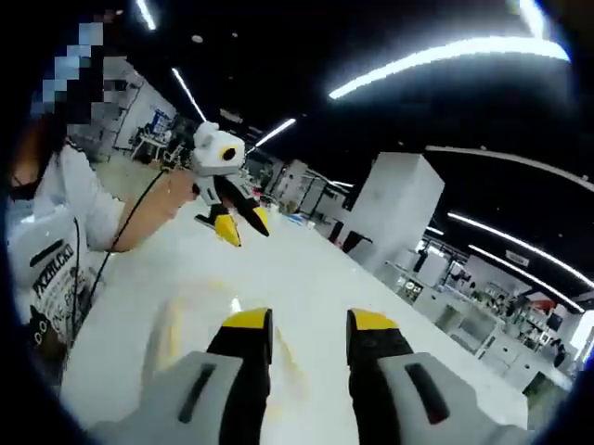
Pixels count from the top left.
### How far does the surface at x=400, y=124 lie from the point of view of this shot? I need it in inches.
Somewhere near 97.8 in.

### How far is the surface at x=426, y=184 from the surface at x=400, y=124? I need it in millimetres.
It comes to 1139 mm.

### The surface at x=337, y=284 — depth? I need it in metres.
0.684 m or so.

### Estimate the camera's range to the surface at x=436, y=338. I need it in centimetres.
The depth is 50.4 cm.

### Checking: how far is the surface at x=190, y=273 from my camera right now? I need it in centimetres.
Roughly 36.4 cm from the viewpoint.

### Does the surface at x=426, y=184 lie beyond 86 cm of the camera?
Yes

